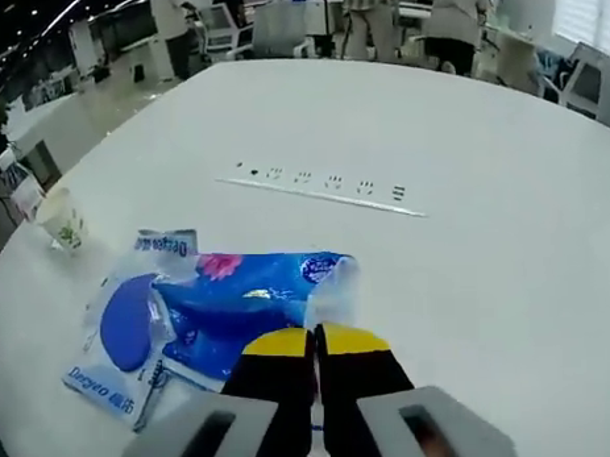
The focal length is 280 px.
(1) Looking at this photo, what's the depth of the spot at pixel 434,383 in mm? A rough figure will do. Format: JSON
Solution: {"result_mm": 206}
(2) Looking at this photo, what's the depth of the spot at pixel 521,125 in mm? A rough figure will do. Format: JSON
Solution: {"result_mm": 479}
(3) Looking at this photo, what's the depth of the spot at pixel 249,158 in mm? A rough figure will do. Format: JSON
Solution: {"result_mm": 456}
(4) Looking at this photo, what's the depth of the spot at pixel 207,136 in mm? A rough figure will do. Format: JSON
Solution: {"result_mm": 530}
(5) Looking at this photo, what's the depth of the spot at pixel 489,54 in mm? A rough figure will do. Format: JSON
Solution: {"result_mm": 1964}
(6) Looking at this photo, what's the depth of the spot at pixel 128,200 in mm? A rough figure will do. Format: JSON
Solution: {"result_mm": 418}
